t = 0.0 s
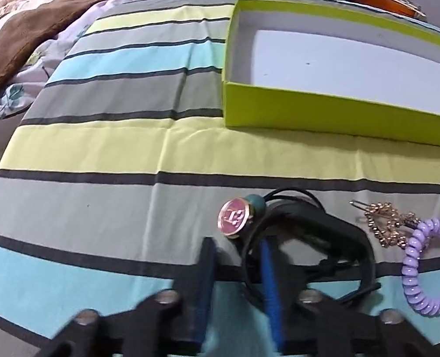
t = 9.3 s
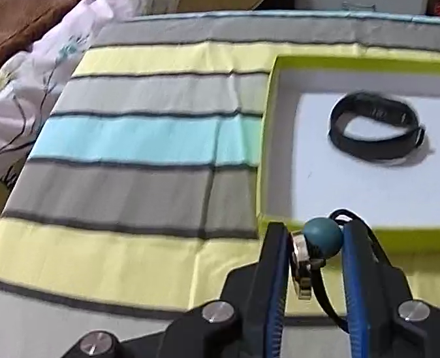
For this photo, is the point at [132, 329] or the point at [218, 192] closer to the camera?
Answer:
the point at [132, 329]
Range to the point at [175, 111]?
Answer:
roughly 309 mm
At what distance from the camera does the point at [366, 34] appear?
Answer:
roughly 355 mm
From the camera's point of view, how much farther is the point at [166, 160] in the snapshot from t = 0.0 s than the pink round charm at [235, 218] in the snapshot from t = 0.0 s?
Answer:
roughly 29 mm
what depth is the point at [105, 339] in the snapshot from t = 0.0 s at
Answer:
roughly 67 mm
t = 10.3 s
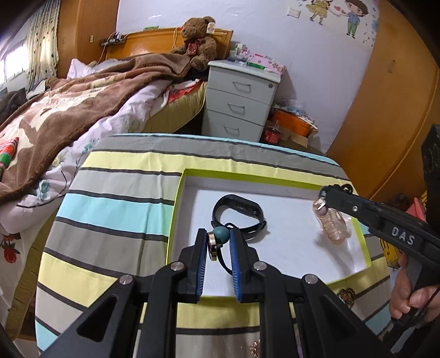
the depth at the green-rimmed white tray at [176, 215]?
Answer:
roughly 178 mm
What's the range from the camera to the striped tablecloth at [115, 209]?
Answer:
roughly 191 mm
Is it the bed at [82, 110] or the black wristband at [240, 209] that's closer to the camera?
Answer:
the black wristband
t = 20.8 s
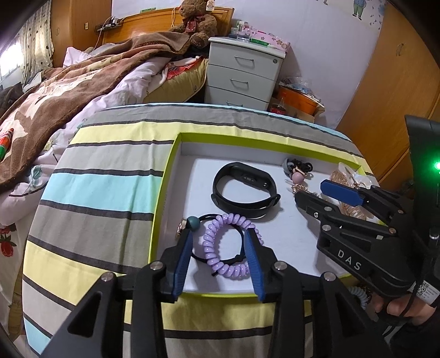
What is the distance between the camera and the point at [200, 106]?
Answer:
roughly 266 mm
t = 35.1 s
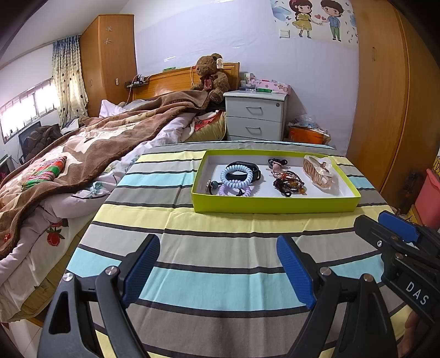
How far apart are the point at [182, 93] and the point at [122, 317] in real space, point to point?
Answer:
roughly 1302 mm
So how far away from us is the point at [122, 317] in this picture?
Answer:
roughly 40 mm
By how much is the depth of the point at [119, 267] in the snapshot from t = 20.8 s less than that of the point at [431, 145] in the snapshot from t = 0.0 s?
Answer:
41 mm
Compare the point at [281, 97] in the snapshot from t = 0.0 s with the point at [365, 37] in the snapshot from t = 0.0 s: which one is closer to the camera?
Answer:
the point at [281, 97] in the snapshot from t = 0.0 s
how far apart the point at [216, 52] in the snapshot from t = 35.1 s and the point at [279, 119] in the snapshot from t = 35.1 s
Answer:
roughly 982 mm
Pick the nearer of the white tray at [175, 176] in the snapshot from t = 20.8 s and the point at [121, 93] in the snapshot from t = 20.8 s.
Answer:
the white tray at [175, 176] in the snapshot from t = 20.8 s
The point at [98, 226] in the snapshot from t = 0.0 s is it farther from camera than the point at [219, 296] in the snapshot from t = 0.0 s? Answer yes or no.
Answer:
yes
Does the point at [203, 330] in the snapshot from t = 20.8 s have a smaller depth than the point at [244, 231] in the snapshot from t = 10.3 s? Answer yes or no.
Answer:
yes
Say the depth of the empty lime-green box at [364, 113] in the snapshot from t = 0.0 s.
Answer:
roughly 142 mm
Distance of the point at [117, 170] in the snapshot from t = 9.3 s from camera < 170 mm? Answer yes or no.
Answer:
no
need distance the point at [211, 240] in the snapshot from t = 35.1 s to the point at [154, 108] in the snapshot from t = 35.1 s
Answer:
roughly 1311 mm
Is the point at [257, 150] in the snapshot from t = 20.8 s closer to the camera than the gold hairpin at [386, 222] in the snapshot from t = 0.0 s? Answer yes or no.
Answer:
no
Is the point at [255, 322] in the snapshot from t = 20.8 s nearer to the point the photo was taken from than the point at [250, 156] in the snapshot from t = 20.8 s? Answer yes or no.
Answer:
yes
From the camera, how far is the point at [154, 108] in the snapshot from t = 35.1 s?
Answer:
roughly 1187 mm
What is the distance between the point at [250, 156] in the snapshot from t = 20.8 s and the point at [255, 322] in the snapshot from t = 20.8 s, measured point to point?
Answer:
roughly 174 mm
